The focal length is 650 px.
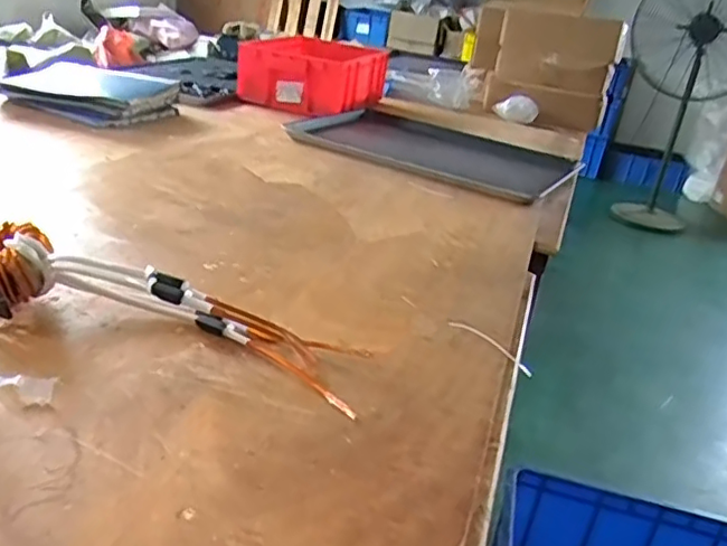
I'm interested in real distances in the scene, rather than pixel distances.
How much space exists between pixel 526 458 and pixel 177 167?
3.838 ft

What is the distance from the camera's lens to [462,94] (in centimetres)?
198.1

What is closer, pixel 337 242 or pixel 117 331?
pixel 117 331

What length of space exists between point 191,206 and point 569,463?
1.243 metres

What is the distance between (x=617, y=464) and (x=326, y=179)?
3.679ft

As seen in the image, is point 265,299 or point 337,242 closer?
point 265,299

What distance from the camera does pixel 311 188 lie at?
1.131 m

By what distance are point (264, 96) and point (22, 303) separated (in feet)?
3.561

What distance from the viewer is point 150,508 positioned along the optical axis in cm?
45.7

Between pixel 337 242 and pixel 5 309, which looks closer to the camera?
pixel 5 309

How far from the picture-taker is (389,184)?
4.012 ft

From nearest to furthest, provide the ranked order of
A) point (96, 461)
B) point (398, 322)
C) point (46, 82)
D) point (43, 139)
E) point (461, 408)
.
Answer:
point (96, 461), point (461, 408), point (398, 322), point (43, 139), point (46, 82)

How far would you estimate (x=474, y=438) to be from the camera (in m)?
0.574

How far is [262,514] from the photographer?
0.467 meters

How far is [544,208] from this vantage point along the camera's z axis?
1197 millimetres

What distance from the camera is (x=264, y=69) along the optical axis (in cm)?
159.4

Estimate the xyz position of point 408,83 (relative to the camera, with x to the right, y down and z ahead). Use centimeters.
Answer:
(15.0, -62.7, 215.7)

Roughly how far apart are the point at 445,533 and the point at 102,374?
331mm

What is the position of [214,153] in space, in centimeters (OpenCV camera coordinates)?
(-27.5, -21.9, 120.1)

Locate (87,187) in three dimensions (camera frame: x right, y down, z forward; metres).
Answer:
(-0.419, -0.130, 0.990)

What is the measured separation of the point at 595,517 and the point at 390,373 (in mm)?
837

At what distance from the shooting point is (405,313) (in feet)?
2.506

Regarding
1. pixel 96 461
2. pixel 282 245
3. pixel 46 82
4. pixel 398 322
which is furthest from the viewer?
pixel 46 82
